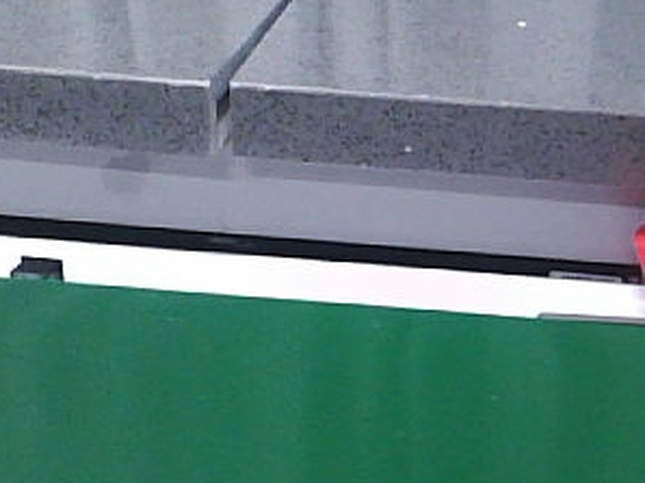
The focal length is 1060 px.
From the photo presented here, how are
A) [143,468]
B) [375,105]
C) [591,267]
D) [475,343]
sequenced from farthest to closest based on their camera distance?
1. [591,267]
2. [375,105]
3. [475,343]
4. [143,468]

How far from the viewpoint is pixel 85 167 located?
570 millimetres

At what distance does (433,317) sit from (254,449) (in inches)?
3.86

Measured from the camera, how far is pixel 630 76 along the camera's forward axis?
562mm

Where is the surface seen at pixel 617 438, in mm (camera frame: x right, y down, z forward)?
(89, 59, 313)

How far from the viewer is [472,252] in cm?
57.1

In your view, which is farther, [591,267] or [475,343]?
[591,267]

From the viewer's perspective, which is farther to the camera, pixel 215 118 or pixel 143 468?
pixel 215 118

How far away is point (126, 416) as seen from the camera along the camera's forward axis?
0.319m

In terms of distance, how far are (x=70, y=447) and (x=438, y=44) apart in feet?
1.239

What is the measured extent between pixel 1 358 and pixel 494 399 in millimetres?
158

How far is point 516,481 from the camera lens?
29.4 cm

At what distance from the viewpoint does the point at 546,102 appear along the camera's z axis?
20.45 inches

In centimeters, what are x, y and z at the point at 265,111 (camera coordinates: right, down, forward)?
(-2.8, -6.4, 53.2)

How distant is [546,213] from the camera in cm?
54.9

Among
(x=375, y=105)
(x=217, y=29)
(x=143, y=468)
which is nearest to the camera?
(x=143, y=468)

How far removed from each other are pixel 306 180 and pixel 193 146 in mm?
60

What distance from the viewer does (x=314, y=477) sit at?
29.5cm

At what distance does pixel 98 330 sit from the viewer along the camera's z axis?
14.29 inches

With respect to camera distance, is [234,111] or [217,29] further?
[217,29]

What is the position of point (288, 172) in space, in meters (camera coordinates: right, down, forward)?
(-0.017, -0.036, 0.554)

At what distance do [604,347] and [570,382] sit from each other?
2.7 cm

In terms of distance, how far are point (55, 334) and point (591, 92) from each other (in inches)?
11.98
